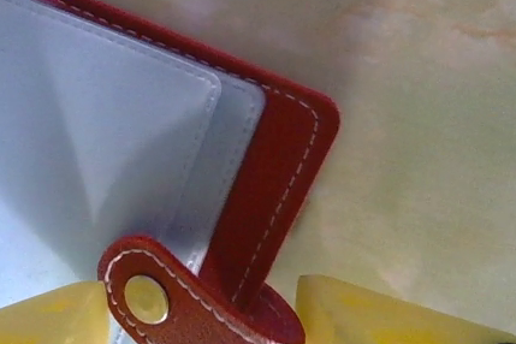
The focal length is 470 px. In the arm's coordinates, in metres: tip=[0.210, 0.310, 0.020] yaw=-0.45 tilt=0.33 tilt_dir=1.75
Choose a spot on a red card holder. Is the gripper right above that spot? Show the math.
Red card holder: pixel (260, 224)
Spot straight below the gripper: (202, 300)
Offset right in the picture ≈ 0.011 m
Offset up in the picture ≈ 0.016 m
Picture right, in the arm's axes = (cos(yaw), sin(yaw)) = (cos(-0.45), sin(-0.45)) = (0.900, -0.435)
Picture up, in the arm's axes = (-sin(yaw), cos(yaw)) = (0.435, 0.900)
Move = offset right × picture right + offset up × picture up = 0.011 × (0.900, -0.435) + 0.016 × (0.435, 0.900) = (0.017, 0.010) m
Target = tip + move = (0.210, 0.310) + (0.017, 0.010) = (0.227, 0.320) m
Distance to move = √(0.017² + 0.010²) = 0.01972 m
Lined up (within 0.02 m)? 0.01972 < 0.02, so yes
